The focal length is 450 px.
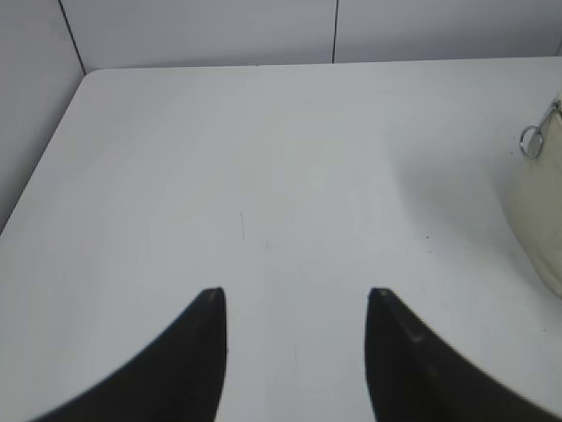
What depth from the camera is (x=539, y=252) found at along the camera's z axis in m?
0.43

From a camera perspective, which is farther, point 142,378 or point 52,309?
point 52,309

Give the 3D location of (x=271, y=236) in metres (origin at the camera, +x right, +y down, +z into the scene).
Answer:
(-0.010, 0.026, 0.480)

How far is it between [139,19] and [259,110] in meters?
0.24

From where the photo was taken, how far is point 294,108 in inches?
25.03

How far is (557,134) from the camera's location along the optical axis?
381 mm

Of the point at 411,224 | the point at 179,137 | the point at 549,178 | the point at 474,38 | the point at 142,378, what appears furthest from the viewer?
the point at 474,38

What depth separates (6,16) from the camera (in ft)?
1.77

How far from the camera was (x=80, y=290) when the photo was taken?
1.453ft

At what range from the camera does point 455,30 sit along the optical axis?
0.72 m

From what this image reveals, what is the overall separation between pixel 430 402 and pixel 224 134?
551mm

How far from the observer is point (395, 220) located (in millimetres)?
490

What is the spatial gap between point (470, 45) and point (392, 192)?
15.11 inches

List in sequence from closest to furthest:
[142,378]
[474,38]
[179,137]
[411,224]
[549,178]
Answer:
[142,378]
[549,178]
[411,224]
[179,137]
[474,38]

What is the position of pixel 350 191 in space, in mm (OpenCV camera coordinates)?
(79, -22, 520)

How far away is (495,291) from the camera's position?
427mm

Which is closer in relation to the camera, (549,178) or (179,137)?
(549,178)

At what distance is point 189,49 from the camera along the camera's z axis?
0.72 metres

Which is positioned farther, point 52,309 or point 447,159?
point 447,159

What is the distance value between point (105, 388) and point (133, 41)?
0.73m

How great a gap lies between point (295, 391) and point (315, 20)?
0.55 meters

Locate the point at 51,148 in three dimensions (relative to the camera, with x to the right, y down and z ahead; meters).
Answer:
(-0.297, -0.081, 0.595)

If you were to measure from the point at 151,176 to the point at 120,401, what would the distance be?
0.50 m
